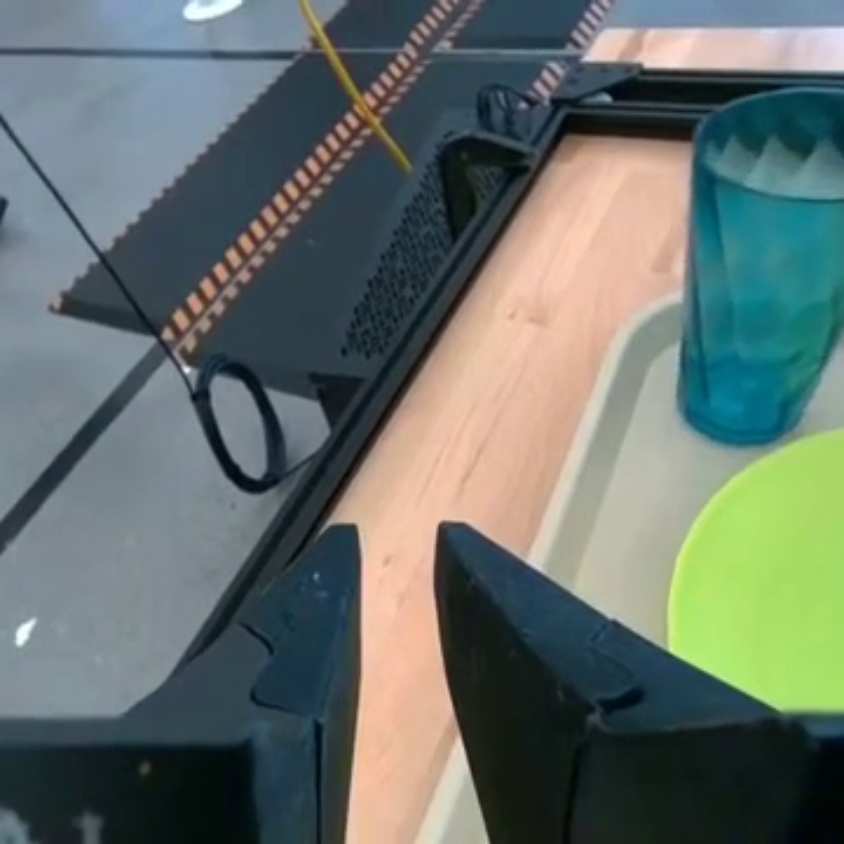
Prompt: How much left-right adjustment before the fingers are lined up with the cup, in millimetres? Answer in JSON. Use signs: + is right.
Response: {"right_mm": 171}

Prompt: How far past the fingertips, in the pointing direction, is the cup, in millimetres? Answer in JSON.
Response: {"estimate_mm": 202}

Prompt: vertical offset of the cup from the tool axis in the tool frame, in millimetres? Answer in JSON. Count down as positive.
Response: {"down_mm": -35}

